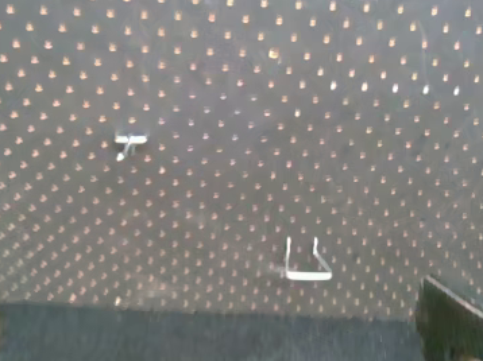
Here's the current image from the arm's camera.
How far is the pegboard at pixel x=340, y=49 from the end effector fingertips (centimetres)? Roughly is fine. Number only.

29

